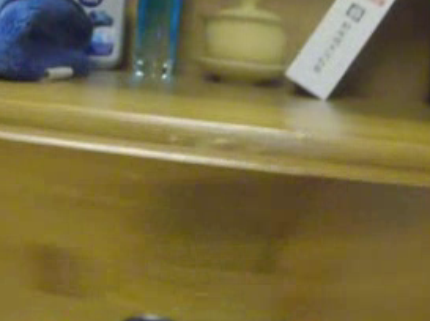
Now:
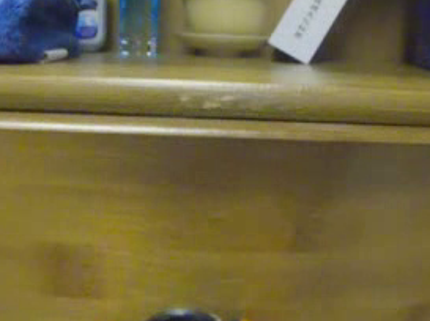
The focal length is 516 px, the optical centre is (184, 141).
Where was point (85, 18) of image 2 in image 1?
[101, 34]
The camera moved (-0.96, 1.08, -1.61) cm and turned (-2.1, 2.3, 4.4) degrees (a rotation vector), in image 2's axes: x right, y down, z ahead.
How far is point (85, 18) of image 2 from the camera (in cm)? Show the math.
Same point in image 1: (101, 34)
Lens distortion: too large to triangulate
Depth ≈ 45.2 cm
